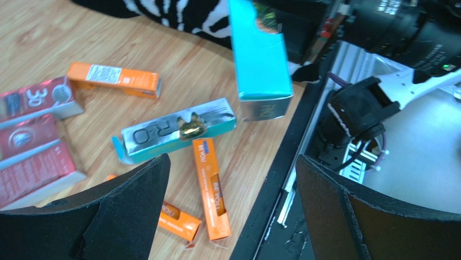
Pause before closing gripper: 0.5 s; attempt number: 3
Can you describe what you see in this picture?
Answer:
Several orange, teal and pinkish-red box-like items lie on a wooden surface, with black gripper fingers at the bottom and dark robotic parts at the upper right.
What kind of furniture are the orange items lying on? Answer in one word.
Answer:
Table
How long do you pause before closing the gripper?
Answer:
I pause for 0.5 s before closing the gripper.
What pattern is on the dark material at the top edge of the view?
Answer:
Black and white stripes
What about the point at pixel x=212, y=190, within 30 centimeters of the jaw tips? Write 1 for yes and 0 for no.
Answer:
1
